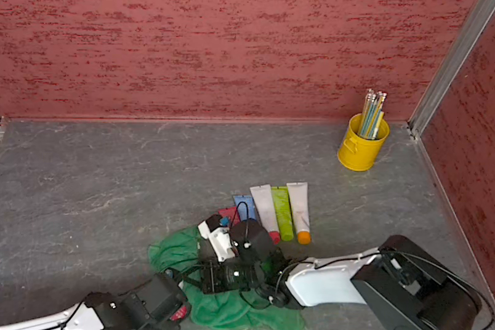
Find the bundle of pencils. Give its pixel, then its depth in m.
(373, 109), 1.059 m
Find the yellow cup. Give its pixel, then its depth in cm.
(357, 152), 108.1 cm
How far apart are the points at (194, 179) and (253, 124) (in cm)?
25.7
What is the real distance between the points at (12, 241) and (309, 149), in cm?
76.7
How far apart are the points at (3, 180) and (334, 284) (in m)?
0.834
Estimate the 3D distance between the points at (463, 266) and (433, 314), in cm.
58.9
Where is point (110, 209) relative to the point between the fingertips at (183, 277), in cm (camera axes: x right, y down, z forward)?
-17.3, -12.6, 13.9
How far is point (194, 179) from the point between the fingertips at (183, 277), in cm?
28.4
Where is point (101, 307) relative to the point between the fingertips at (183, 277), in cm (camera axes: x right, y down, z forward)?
-11.1, -3.8, -30.7
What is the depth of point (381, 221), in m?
1.039
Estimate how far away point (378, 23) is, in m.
1.030
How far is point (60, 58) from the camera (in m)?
1.101
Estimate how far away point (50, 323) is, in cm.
54.1
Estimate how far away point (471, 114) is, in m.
1.045
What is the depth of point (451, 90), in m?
1.124
